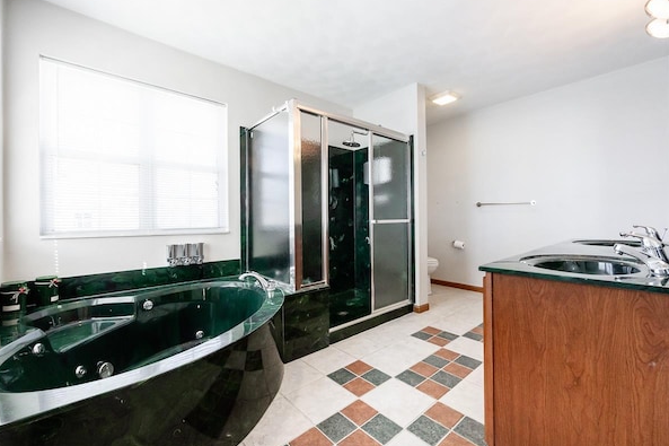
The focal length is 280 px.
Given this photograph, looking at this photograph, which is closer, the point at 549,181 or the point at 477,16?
the point at 477,16

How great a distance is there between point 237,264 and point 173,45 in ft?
6.47

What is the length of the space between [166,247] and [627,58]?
4.49m

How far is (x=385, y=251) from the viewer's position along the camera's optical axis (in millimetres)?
2966

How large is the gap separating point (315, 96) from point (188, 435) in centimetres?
329

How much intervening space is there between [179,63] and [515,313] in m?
2.97

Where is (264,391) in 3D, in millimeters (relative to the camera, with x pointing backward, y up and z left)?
(-1471, -891, 374)

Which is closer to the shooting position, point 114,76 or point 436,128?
point 114,76

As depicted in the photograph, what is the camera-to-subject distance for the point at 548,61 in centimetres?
271

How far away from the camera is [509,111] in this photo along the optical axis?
3.63 metres

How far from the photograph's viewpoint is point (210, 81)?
8.35 ft

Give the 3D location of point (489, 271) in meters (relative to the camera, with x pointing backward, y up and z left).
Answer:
(-1.21, -0.21, -0.66)

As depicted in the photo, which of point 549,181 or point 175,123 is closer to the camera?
point 175,123

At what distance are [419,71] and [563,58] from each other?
1.29 meters

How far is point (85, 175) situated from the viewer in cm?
200

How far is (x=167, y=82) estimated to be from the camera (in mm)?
2325

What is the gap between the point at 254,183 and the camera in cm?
265

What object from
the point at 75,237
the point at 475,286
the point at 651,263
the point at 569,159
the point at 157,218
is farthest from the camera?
the point at 475,286

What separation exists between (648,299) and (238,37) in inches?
111

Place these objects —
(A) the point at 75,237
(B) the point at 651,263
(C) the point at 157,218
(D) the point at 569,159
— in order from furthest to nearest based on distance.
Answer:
(D) the point at 569,159, (C) the point at 157,218, (A) the point at 75,237, (B) the point at 651,263

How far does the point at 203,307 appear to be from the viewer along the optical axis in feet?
7.21

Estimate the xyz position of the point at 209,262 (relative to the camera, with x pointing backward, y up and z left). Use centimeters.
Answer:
(-251, -36, 114)

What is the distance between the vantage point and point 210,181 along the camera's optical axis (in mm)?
2589
